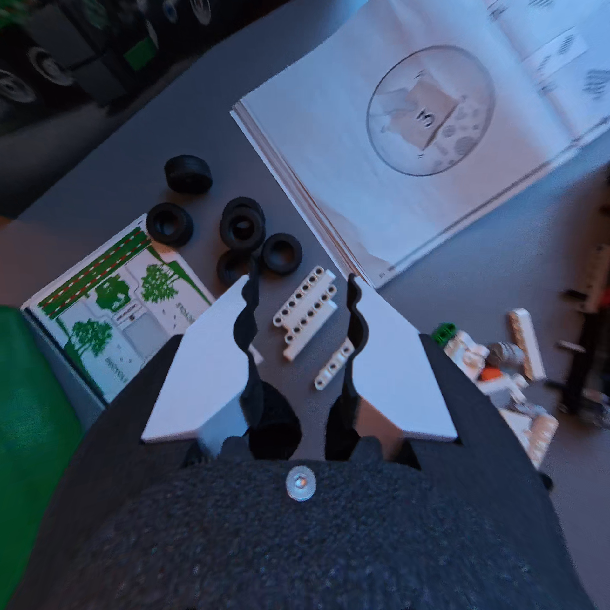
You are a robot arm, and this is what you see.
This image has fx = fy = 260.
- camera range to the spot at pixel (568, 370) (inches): 8.0
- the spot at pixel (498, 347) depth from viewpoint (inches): 7.5
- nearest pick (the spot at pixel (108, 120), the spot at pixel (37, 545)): spot at pixel (37, 545)
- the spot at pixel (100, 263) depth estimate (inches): 7.7
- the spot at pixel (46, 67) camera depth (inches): 5.6
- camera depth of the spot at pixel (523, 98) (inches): 7.0
